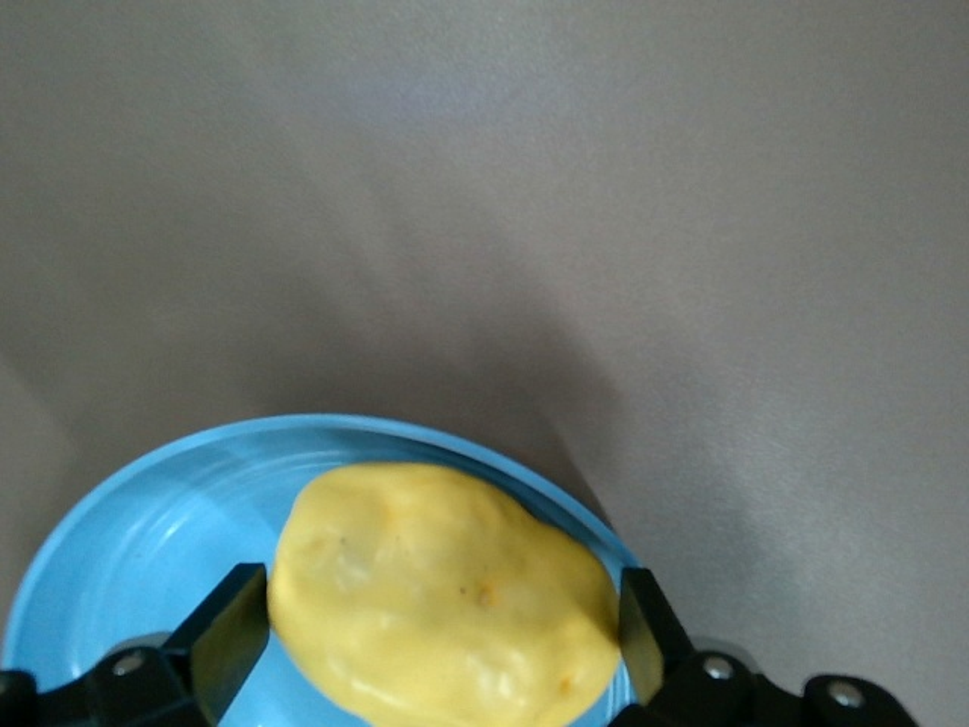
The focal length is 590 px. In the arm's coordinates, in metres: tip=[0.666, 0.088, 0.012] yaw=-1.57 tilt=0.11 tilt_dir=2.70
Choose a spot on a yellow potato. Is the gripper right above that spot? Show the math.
Yellow potato: at (448, 599)
Spot straight below the gripper: (449, 579)
Gap right in the image: about 0.004 m
Gap up in the image: about 0.018 m, ignoring height (the point only appears below the landing spot because of the viewpoint)
Image right, in the arm's axes = (cos(yaw), sin(yaw)) = (cos(-1.57), sin(-1.57)) = (0.001, -1.000)
Image up, in the arm's axes = (-sin(yaw), cos(yaw)) = (1.000, 0.001)
Move = gap right * image right + gap up * image up = 0.004 * (0.001, -1.000) + 0.018 * (1.000, 0.001) = (0.018, -0.004) m
New position = tip + move = (0.666, 0.088) + (0.018, -0.004) = (0.684, 0.084) m
Distance to move = sqrt(0.018^2 + (-0.004)^2) = 0.018 m
Lined up (within 0.02 m)? 0.018 < 0.02, so yes
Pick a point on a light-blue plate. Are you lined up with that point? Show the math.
Light-blue plate: at (137, 576)
Spot straight below the gripper: (449, 579)
Gap right in the image: about -0.094 m
Gap up in the image: about -0.004 m
Image right, in the arm's axes = (cos(yaw), sin(yaw)) = (cos(-1.57), sin(-1.57)) = (0.001, -1.000)
Image up, in the arm's axes = (-sin(yaw), cos(yaw)) = (1.000, 0.001)
Move = gap right * image right + gap up * image up = -0.094 * (0.001, -1.000) + (-0.004) * (1.000, 0.001) = (-0.004, 0.094) m
New position = tip + move = (0.666, 0.088) + (-0.004, 0.094) = (0.662, 0.182) m
Distance to move = sqrt((-0.004)^2 + 0.094^2) = 0.094 m
Lined up (within 0.02 m)? 0.094 >= 0.02, so no
